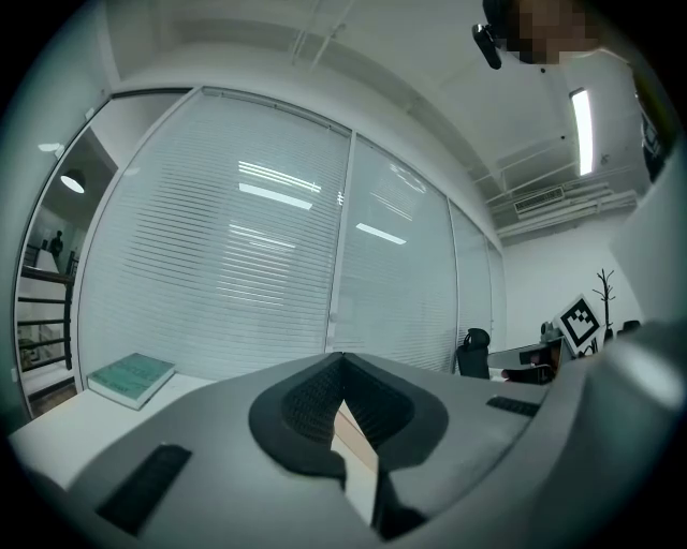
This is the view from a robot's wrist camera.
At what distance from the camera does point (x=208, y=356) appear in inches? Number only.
17.1

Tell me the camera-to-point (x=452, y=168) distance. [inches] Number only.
68.0

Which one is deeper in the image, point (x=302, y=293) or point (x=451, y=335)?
point (x=451, y=335)

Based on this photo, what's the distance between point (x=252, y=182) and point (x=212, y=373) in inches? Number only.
30.3

